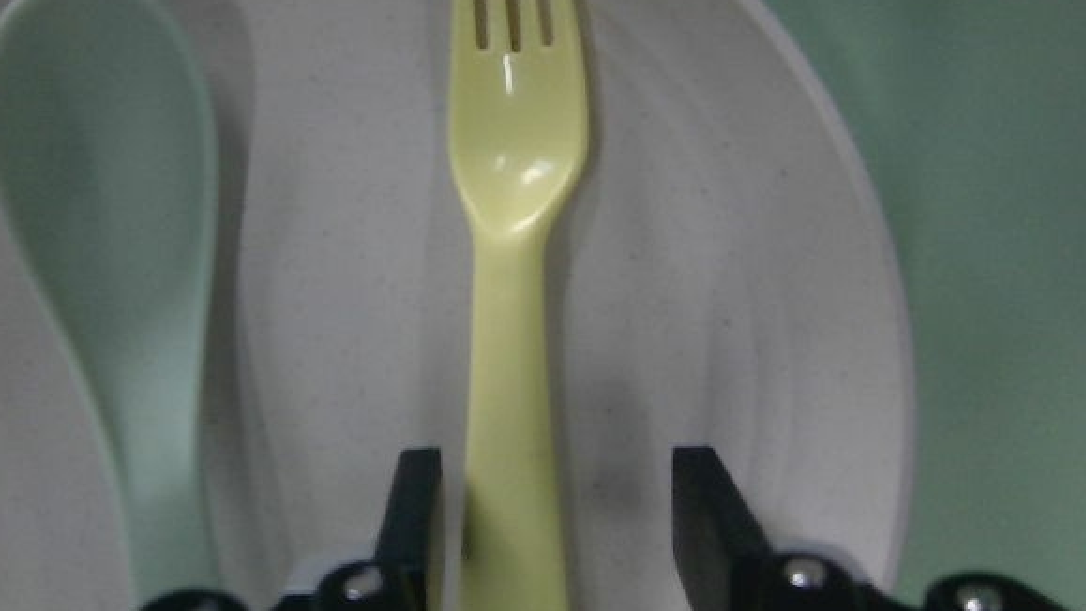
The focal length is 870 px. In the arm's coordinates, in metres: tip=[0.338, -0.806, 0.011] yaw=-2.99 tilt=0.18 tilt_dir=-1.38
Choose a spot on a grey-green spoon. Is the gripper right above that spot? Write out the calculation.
Grey-green spoon: at (105, 149)
Where the gripper would land: (556, 499)
Offset right in the picture: about -0.082 m
Offset up in the picture: about 0.067 m
Picture right, in the arm's axes = (cos(yaw), sin(yaw)) = (cos(-2.99), sin(-2.99)) = (-0.989, -0.151)
Picture up, in the arm's axes = (-sin(yaw), cos(yaw)) = (0.151, -0.989)
Move = offset right * picture right + offset up * picture up = -0.082 * (-0.989, -0.151) + 0.067 * (0.151, -0.989) = (0.091, -0.054) m
Target = tip + move = (0.338, -0.806) + (0.091, -0.054) = (0.429, -0.860) m
Distance to move = sqrt(0.091^2 + (-0.054)^2) = 0.106 m
Lined up (within 0.02 m)? 0.106 >= 0.02, so no
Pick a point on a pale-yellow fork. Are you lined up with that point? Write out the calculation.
Pale-yellow fork: at (514, 167)
Where the gripper would land: (556, 499)
Offset right in the picture: about -0.006 m
Offset up in the picture: about 0.062 m
Picture right, in the arm's axes = (cos(yaw), sin(yaw)) = (cos(-2.99), sin(-2.99)) = (-0.989, -0.151)
Picture up, in the arm's axes = (-sin(yaw), cos(yaw)) = (0.151, -0.989)
Move = offset right * picture right + offset up * picture up = -0.006 * (-0.989, -0.151) + 0.062 * (0.151, -0.989) = (0.015, -0.060) m
Target = tip + move = (0.338, -0.806) + (0.015, -0.060) = (0.353, -0.866) m
Distance to move = sqrt(0.015^2 + (-0.060)^2) = 0.062 m
Lined up (within 0.02 m)? 0.062 >= 0.02, so no
